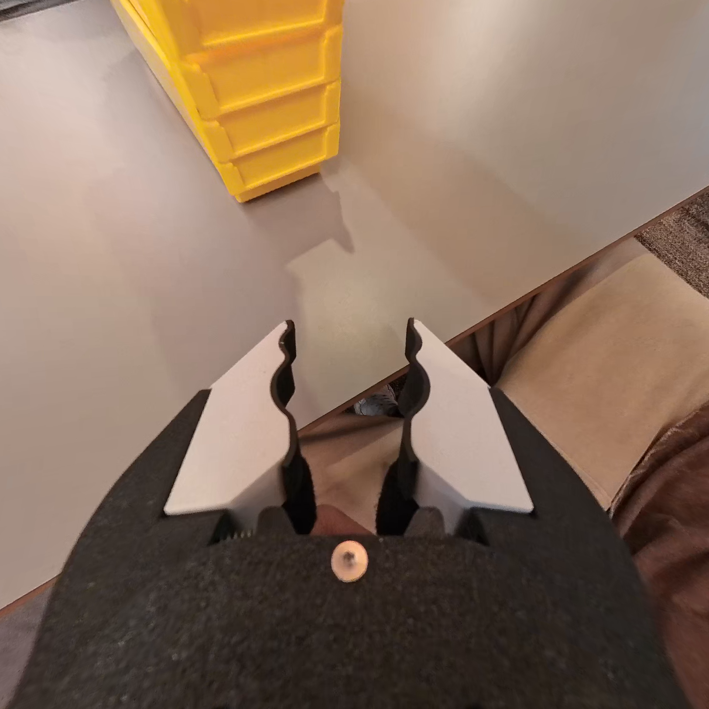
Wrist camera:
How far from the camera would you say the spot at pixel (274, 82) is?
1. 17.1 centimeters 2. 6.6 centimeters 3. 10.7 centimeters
1.

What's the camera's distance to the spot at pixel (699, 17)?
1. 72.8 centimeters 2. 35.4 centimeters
2.

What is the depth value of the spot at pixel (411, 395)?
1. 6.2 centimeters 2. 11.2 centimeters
2.

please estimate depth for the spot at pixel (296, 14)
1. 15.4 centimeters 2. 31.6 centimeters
1.

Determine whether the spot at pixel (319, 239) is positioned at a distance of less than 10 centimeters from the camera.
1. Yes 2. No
2.

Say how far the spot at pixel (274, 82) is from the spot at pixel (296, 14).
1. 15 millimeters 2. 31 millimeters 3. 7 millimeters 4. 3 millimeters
2.

